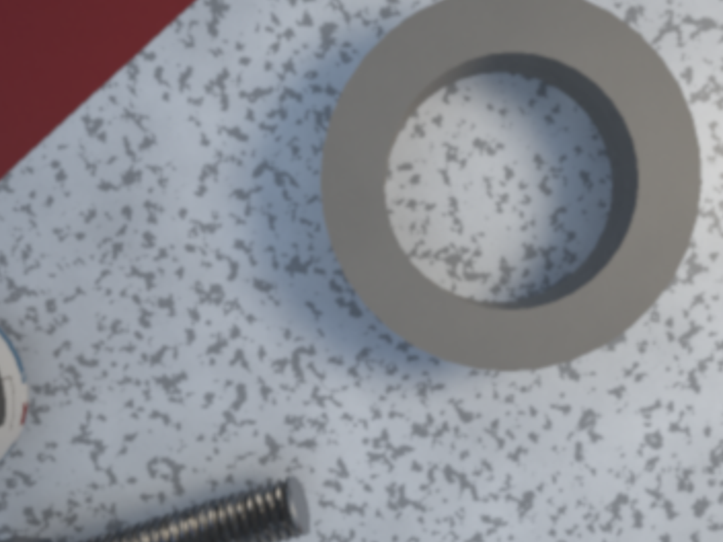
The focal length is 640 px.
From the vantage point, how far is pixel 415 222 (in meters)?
0.215

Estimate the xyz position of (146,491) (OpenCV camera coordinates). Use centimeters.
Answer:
(-7.4, 7.7, 22.5)

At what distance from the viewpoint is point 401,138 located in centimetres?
21.4

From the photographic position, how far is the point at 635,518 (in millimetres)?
216

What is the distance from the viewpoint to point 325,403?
220mm

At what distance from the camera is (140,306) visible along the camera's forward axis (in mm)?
222

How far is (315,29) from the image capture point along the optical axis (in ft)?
0.700

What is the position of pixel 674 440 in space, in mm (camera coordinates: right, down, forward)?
(109, 59, 214)

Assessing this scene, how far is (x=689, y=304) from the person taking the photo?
0.211 metres

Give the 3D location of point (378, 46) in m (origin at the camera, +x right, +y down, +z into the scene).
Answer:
(0.006, -0.065, 0.189)

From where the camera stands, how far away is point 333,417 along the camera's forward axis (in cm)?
22.0

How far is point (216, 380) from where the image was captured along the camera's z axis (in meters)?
0.222

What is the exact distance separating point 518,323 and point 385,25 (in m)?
0.106
